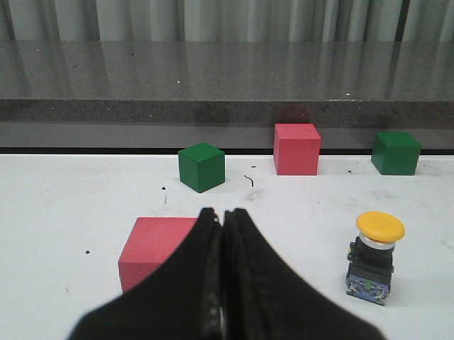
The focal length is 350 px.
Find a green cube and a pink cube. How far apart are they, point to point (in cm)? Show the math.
Green cube: pixel (201, 162), depth: about 46.0 cm
Pink cube: pixel (296, 141), depth: about 49.4 cm
Gap across the image: about 13.7 cm
Depth gap = 49.4 - 46.0 = 3.4 cm
Distance = sqrt(gap across the image^2 + depth gap^2) = sqrt(13.7^2 + 3.4^2) = 14.1 cm
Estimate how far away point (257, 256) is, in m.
0.086
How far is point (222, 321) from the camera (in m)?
0.081
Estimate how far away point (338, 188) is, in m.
0.488
